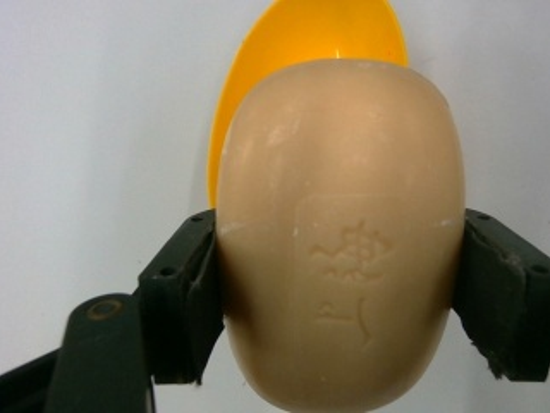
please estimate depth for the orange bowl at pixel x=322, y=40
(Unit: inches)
8.3
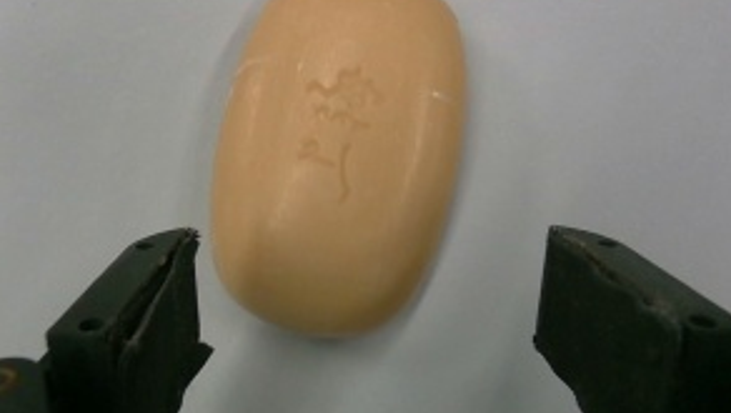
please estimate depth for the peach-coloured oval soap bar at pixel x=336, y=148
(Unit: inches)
4.8
